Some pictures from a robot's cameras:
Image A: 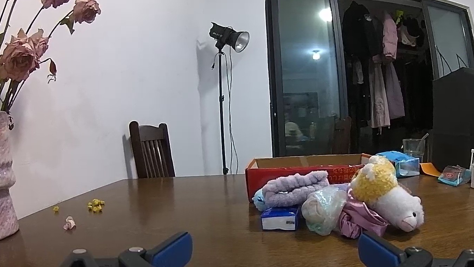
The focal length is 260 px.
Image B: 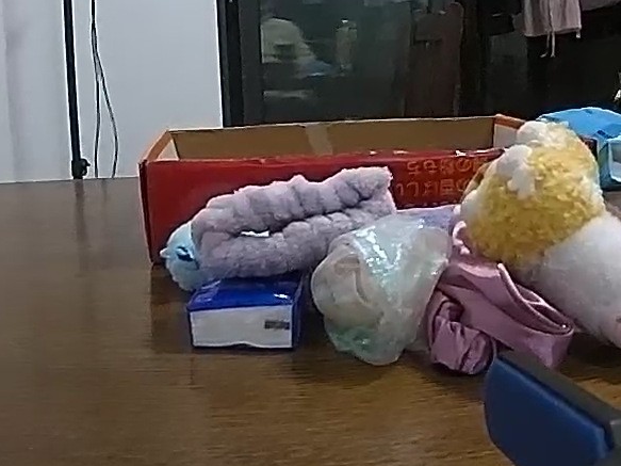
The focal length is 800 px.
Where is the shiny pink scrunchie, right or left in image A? right
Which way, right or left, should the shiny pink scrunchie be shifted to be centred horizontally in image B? left
